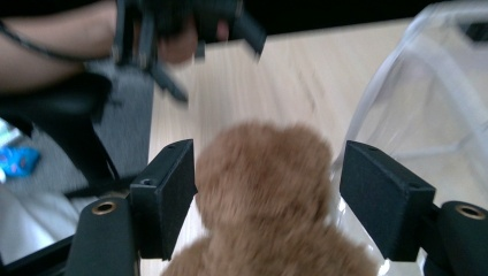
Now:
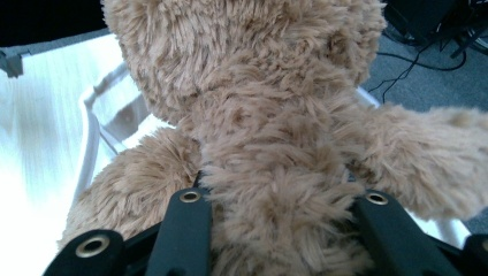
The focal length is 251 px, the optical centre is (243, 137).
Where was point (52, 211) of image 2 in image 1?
hidden
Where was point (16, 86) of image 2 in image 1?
[199, 69]
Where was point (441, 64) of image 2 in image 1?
out of view
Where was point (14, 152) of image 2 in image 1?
[195, 120]
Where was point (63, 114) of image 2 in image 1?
[237, 97]
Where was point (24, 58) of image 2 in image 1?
[206, 48]
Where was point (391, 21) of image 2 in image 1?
out of view
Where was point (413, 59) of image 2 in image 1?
out of view
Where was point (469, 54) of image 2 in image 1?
out of view
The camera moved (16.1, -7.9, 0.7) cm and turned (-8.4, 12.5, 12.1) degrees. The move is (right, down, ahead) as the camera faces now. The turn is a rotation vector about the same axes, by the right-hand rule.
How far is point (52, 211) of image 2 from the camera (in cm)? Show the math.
Match in image 1: hidden, so can't triangulate
Estimated depth ≈ 32.7 cm
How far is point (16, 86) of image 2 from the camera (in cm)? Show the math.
Match in image 1: (199, 69)
Lens distortion: small
With the camera's turn undone = (199, 69) rotated by (8.4, -12.5, -12.1) degrees = (116, 40)
Shift in x = 116 - 16 = 100 px
Pixels from centre = 116 - 243 = -127 px
Depth = (focal length · move right - pixels from centre · move ahead) / shift = (251 · 16.1 - (-127) · 0.7) / 100 = (4041.1 - (-88.9)) / 100 = 4130 / 100 = 41.3 cm
